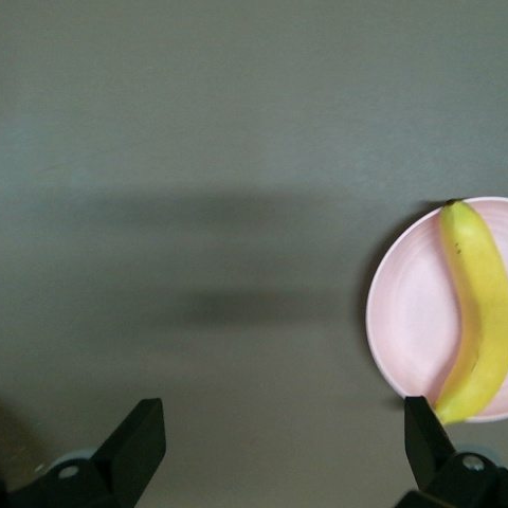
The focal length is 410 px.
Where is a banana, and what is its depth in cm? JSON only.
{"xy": [482, 365], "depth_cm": 33.0}
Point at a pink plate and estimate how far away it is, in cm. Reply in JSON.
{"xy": [413, 311], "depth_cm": 36.4}
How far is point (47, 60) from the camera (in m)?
0.346
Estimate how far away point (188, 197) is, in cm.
36.1
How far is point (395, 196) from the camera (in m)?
0.356
